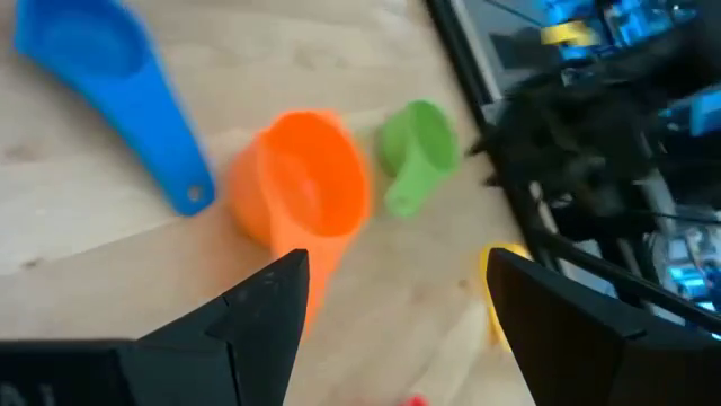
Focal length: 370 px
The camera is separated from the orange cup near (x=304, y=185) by 0.265m.
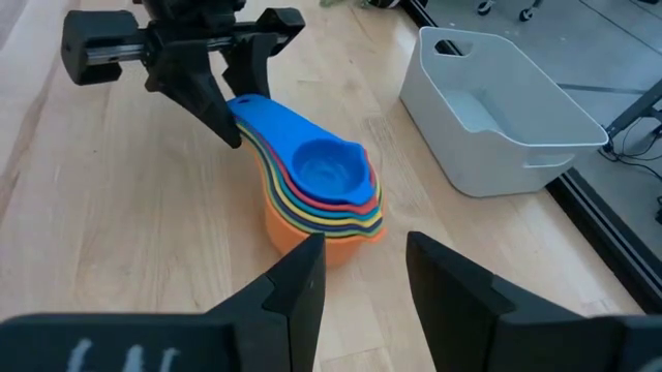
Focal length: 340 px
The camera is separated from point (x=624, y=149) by 2.157m.
